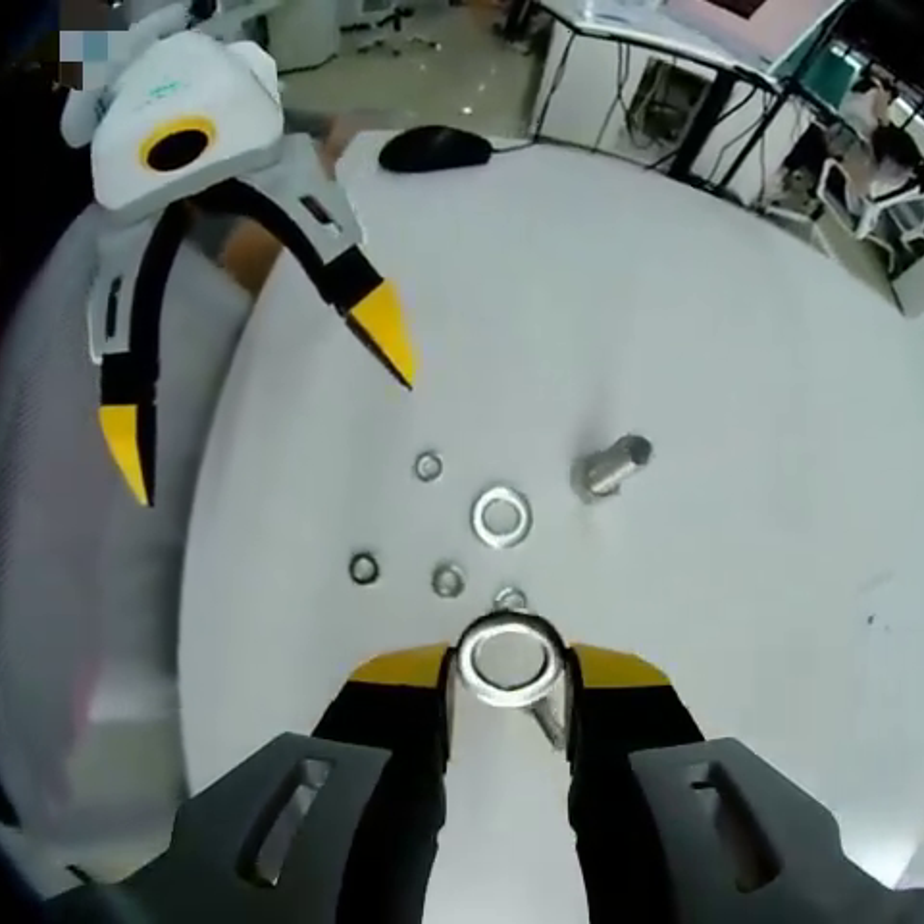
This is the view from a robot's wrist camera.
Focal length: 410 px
Query: Would a 2 centimeters slot accommodate the round silver large washer near <497, 495> widthwise?
Result: No
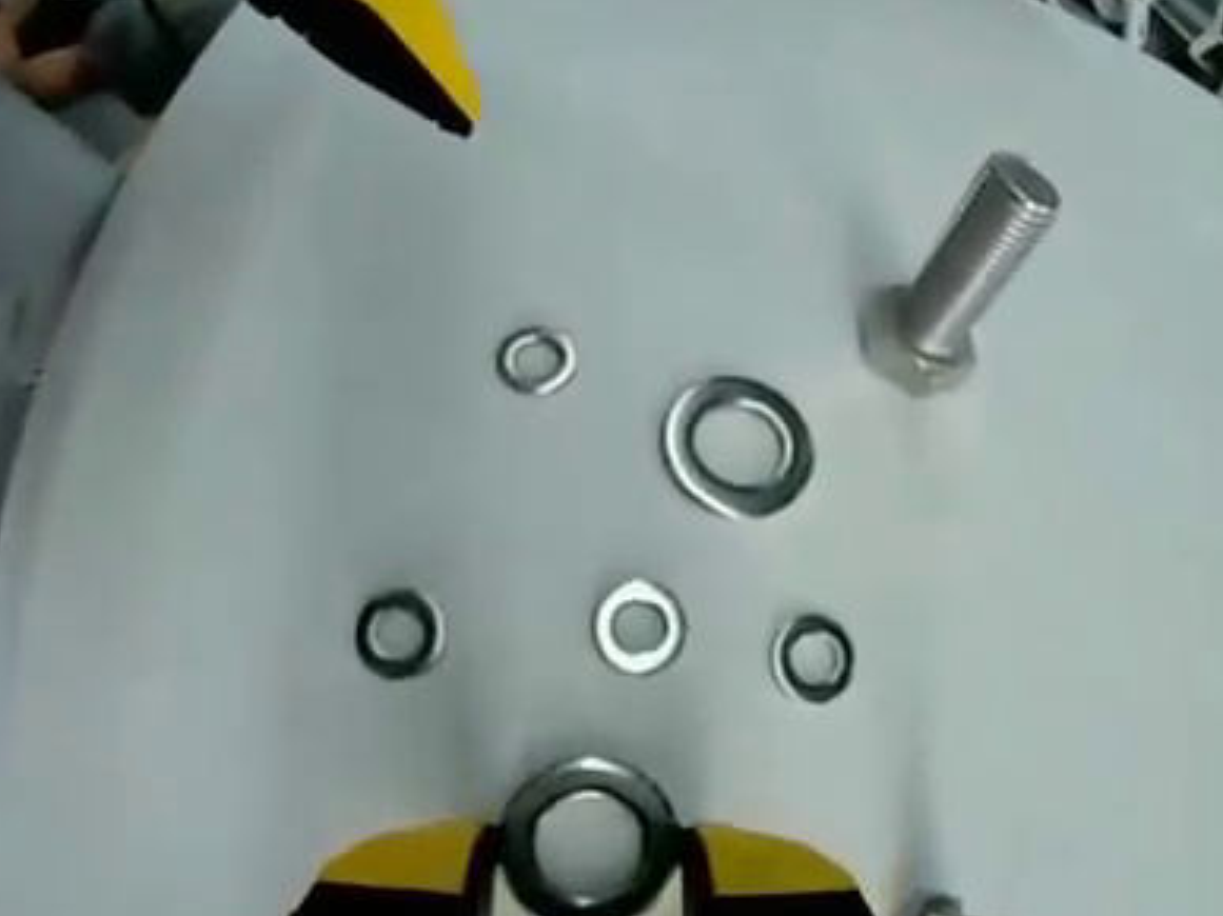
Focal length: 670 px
Query: Would a 3.7 centimeters slot accommodate the small washer near <639, 595> widthwise?
Result: Yes
